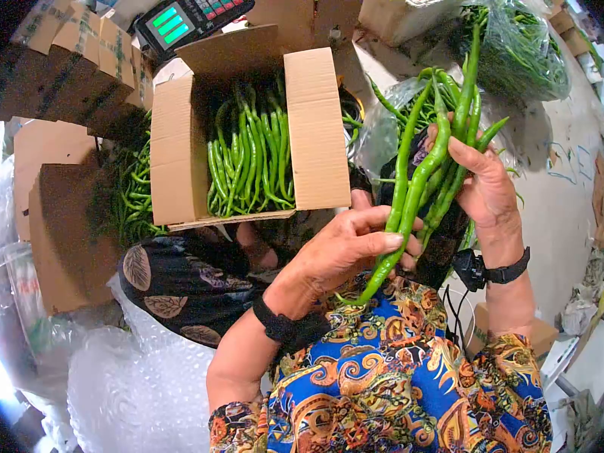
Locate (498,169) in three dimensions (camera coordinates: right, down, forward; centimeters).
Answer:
(18.7, -5.6, 15.6)

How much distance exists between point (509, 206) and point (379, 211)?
150 millimetres

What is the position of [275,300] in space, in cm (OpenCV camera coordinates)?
(-3.1, 8.5, 25.5)

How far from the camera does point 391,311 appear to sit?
0.989ft

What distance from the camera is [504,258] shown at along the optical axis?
0.195 meters

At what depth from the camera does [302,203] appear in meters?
0.366

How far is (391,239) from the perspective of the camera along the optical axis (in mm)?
219

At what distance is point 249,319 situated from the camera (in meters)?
0.261

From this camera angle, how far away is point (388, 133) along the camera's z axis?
19.81 inches

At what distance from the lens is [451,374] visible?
16.5 cm

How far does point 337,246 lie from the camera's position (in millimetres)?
230

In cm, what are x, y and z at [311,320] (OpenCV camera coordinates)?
(1.3, 13.7, 31.8)

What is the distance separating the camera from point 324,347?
0.922 ft
